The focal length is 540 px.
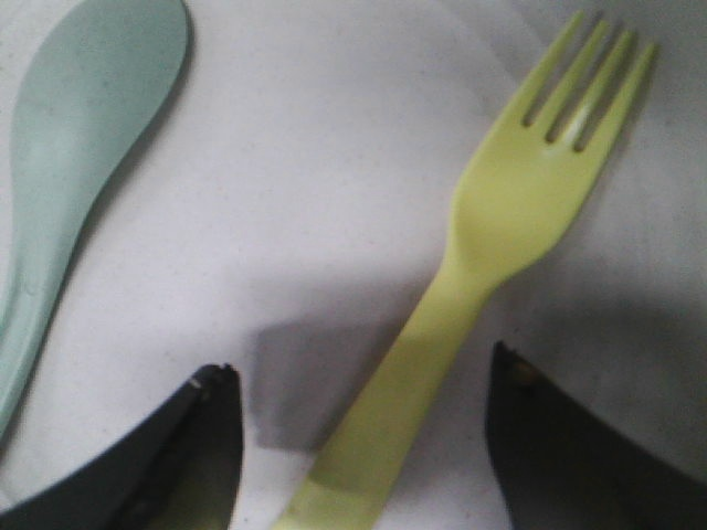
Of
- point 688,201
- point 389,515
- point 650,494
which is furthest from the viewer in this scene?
point 389,515

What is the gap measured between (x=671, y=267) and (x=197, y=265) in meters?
0.109

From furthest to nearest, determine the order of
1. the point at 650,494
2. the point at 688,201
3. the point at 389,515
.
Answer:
the point at 389,515
the point at 688,201
the point at 650,494

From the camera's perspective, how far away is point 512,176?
0.119m

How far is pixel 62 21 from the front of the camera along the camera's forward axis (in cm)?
13.5

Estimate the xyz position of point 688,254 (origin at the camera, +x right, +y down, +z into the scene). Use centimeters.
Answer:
(6.9, 0.0, 11.2)

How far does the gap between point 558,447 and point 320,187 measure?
0.078 metres

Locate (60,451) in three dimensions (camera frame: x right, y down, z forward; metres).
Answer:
(-0.078, 0.054, 0.149)

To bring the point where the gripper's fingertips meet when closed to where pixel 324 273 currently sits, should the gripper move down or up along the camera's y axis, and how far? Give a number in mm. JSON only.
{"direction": "up", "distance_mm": 27}

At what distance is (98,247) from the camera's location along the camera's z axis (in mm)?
141

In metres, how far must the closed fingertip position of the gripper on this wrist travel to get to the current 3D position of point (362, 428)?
0.013

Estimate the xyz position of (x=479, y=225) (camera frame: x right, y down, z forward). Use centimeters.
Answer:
(2.9, -0.6, 12.0)

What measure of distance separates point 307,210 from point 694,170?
84mm

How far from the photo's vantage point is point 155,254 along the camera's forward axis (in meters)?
0.141

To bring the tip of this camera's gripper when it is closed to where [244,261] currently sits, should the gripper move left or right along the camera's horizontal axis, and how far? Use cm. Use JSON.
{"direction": "left", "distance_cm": 3.0}

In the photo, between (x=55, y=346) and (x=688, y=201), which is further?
(x=55, y=346)

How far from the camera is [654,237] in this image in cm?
11.6

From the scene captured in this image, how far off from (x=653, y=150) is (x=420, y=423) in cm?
7.8

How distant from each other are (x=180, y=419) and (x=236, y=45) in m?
0.089

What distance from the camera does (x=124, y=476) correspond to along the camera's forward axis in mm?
74

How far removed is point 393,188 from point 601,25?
0.055 m

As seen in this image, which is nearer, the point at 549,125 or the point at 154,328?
the point at 549,125

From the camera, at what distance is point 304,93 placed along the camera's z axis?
0.132 metres

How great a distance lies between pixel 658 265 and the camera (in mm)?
115

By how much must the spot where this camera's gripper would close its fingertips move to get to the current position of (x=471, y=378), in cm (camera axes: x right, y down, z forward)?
(2.5, -0.3, 1.0)

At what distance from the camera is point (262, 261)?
0.136 m
